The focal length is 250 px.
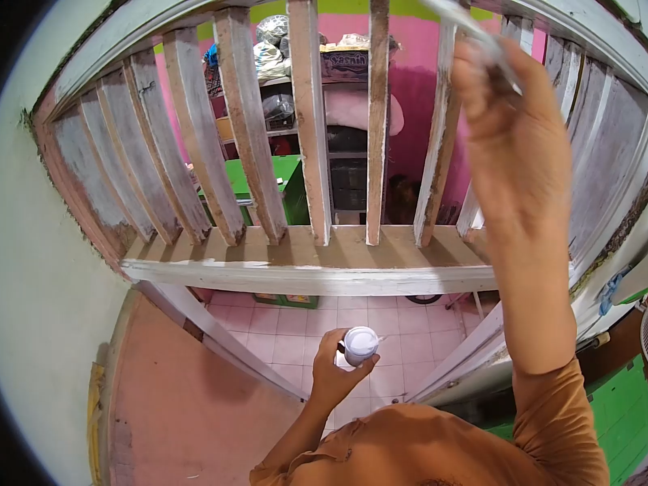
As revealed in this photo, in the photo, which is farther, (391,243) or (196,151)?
(391,243)

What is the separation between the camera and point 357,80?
3.803ft

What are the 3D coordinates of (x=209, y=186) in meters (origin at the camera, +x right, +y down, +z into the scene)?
(-0.140, -0.066, 0.273)

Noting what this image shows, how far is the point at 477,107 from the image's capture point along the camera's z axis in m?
0.12

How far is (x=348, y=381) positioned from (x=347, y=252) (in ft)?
0.71

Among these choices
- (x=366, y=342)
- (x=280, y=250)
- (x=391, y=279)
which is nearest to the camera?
(x=391, y=279)

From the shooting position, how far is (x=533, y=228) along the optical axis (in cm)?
10.4

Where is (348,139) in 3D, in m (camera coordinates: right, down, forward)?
(0.128, -0.585, 1.327)

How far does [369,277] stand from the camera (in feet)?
0.98

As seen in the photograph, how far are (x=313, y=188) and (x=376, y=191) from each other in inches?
2.65

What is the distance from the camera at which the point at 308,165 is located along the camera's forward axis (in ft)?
0.81

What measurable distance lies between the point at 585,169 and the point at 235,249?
0.55 m

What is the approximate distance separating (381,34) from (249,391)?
1.07 m

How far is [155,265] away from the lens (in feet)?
1.14

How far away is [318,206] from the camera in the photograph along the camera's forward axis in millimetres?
283

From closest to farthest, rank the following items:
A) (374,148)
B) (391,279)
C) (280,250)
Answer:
(374,148) < (391,279) < (280,250)

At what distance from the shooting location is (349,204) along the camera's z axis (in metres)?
1.74

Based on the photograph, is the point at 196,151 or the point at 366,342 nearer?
the point at 196,151

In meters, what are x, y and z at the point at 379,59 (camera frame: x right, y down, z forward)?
(0.040, -0.152, 0.161)

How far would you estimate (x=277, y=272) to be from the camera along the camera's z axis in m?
0.32

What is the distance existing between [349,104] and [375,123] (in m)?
1.24

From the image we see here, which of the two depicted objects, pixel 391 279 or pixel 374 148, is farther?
pixel 391 279

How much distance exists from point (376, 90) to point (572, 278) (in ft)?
1.40
